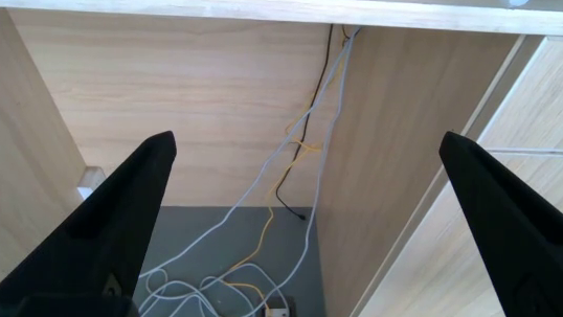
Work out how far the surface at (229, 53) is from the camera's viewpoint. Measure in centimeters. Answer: 77.7 cm.
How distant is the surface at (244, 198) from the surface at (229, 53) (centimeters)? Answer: 53.9 cm.
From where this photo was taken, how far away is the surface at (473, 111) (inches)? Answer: 13.8 in.
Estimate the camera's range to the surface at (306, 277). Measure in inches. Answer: 41.1 in.
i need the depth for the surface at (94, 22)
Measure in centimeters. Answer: 71.9 cm.
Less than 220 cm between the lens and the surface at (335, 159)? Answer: Yep.
